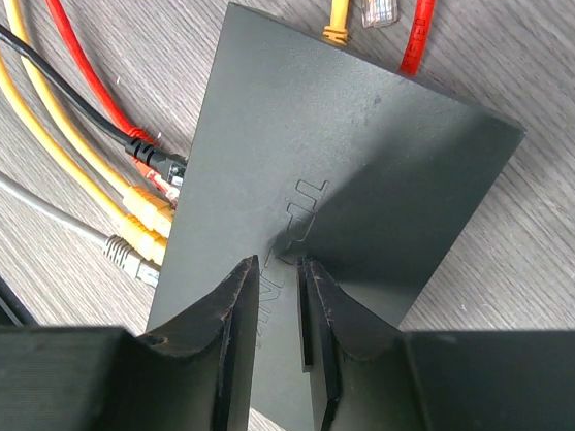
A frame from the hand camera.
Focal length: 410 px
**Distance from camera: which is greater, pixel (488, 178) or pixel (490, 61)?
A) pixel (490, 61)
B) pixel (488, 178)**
A) pixel (490, 61)

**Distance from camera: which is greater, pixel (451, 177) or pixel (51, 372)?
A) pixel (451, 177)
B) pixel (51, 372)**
A) pixel (451, 177)

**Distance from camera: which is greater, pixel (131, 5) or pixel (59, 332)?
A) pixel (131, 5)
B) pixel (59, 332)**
A) pixel (131, 5)

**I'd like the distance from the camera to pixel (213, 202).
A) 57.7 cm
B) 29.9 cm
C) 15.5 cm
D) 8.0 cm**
C) 15.5 cm

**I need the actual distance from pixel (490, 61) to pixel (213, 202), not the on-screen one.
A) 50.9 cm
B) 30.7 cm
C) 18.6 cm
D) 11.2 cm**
D) 11.2 cm

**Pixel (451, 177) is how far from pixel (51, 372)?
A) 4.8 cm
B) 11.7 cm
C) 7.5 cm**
B) 11.7 cm

